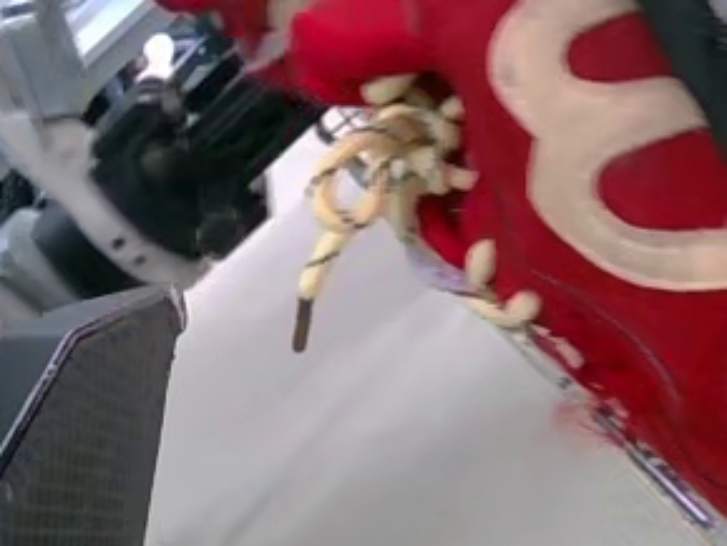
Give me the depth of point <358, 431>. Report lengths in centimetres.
That's 42.0 cm.
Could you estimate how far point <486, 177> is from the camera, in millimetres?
I'd estimate 183 mm.
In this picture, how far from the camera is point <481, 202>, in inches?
I'd say 7.4 in.
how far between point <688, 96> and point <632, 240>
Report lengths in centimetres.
Somewhere around 2.8 cm.
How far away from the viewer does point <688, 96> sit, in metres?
0.172 m.
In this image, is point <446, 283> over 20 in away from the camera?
no
